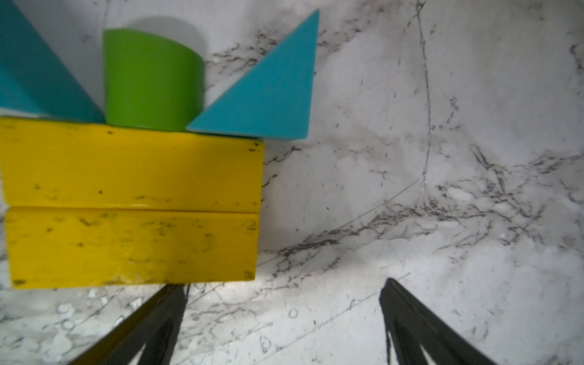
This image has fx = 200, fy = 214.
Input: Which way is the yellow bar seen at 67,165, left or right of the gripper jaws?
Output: Left
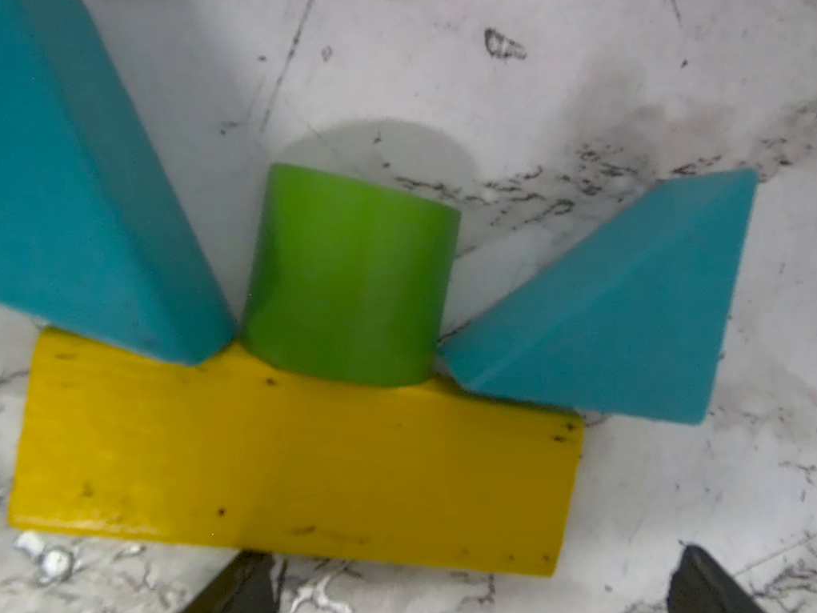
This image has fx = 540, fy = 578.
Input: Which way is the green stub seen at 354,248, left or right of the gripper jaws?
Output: Left
